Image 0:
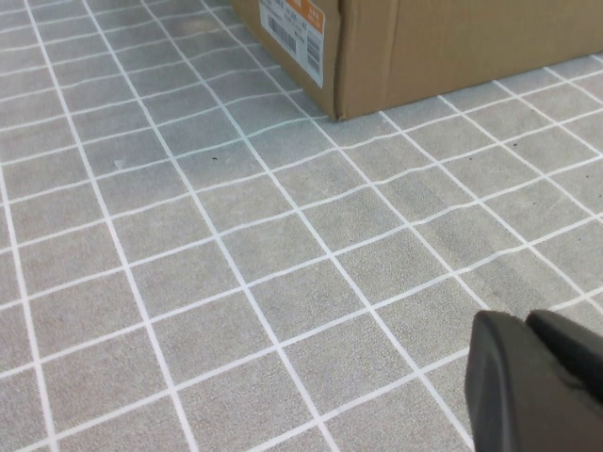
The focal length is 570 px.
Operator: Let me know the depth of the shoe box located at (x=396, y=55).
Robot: Approx. 35.8 cm.
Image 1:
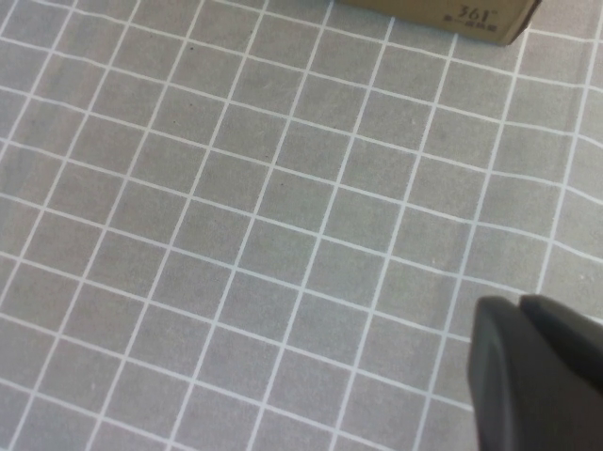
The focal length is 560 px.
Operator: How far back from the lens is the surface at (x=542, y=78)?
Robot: Approx. 40.8 cm.
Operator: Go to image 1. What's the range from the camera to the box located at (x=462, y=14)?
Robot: Approx. 39.0 cm.
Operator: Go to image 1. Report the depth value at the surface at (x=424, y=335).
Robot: Approx. 36.5 cm.
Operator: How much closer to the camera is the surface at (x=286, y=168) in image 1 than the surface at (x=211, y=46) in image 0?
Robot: 6.2 cm.
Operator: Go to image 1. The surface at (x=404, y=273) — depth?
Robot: Approx. 37.7 cm.
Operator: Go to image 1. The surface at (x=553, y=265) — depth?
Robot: Approx. 36.9 cm.
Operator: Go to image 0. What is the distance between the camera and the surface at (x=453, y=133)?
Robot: Approx. 37.6 cm.
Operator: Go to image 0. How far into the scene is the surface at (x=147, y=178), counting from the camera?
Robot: Approx. 34.7 cm.
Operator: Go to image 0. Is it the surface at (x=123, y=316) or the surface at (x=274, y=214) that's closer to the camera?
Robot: The surface at (x=123, y=316).
